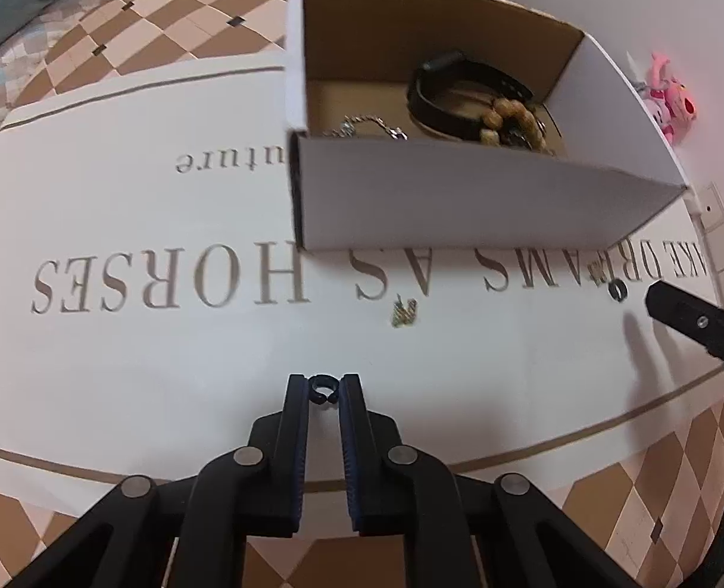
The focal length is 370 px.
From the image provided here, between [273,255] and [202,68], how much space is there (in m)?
0.149

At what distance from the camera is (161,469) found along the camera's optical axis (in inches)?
4.56

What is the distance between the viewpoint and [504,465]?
0.445 ft

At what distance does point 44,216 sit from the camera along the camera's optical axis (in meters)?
0.141

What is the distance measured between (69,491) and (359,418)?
136mm

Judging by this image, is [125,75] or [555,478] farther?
[125,75]

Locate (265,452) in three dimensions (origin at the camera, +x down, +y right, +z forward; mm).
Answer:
(37, -21, 77)

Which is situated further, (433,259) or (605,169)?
(433,259)

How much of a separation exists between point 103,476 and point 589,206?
234 mm

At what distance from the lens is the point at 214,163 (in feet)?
0.537

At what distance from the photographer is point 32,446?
0.344 ft

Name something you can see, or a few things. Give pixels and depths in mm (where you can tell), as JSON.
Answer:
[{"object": "small black ring", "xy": [321, 388]}, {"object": "cloth", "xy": [110, 350], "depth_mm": 127}, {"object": "white cardboard box", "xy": [467, 210], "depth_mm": 132}, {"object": "black band", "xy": [461, 91]}]

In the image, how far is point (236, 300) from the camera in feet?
0.469

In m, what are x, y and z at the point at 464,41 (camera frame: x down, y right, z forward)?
(-0.143, 0.063, 0.167)

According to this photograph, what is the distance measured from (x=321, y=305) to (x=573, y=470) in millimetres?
142

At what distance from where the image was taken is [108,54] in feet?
0.619

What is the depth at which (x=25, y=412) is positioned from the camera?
10.9cm

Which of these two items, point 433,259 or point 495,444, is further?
point 433,259
